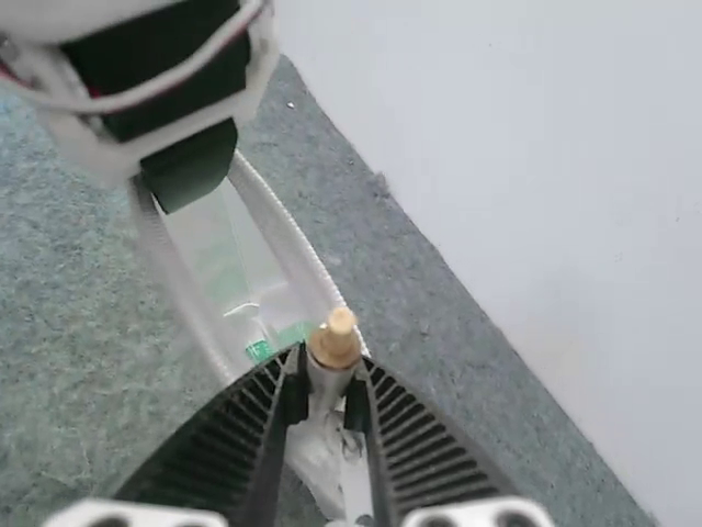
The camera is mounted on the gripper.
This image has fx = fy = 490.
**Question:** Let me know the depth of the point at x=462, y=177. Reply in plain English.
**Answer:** That's 0.440 m.

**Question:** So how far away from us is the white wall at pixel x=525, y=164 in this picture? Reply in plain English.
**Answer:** I'd say 0.400 m.

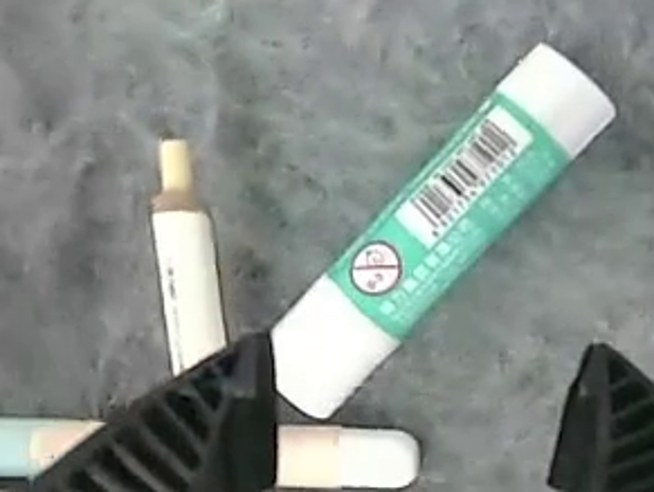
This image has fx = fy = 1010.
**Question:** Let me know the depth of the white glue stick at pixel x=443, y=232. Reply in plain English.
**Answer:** That's 0.188 m.

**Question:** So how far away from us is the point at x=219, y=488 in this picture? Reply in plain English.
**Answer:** I'd say 0.114 m.

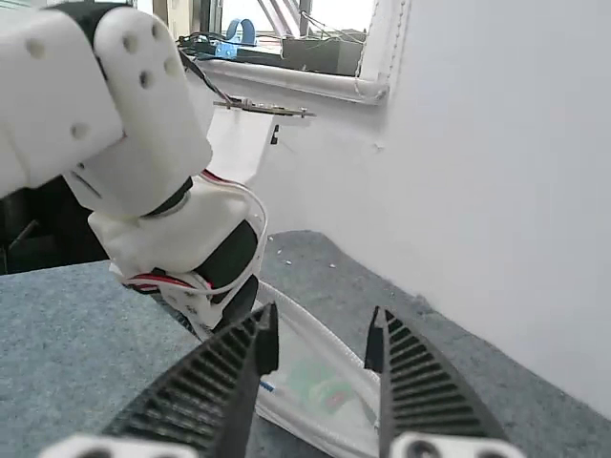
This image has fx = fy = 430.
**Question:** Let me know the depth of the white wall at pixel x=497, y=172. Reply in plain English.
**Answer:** That's 0.454 m.

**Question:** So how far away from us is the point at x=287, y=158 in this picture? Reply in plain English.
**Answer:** I'd say 0.758 m.

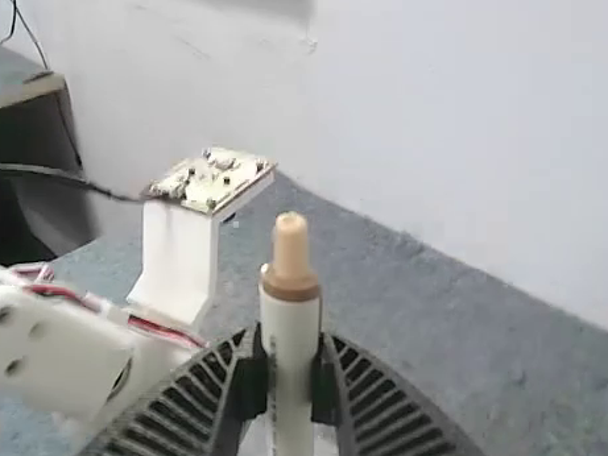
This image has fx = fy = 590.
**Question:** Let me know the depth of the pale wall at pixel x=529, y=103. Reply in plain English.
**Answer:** That's 0.455 m.

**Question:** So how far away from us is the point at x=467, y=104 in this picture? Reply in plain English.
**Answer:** I'd say 0.498 m.

